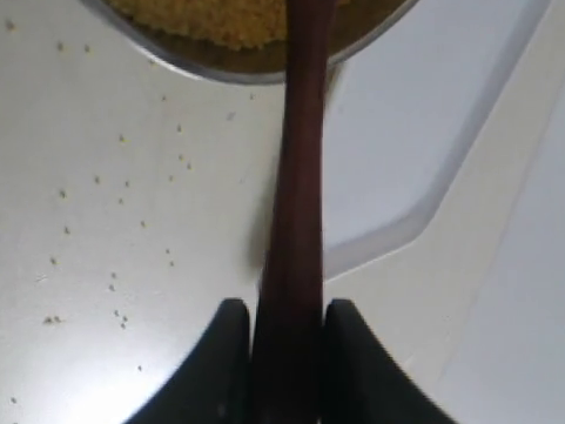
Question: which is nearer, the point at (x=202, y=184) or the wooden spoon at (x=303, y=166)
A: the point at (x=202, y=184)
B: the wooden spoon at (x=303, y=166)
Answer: B

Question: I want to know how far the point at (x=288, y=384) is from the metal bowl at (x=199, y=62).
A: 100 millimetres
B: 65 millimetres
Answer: B

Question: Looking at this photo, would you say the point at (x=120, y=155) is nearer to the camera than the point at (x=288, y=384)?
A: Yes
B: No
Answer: B

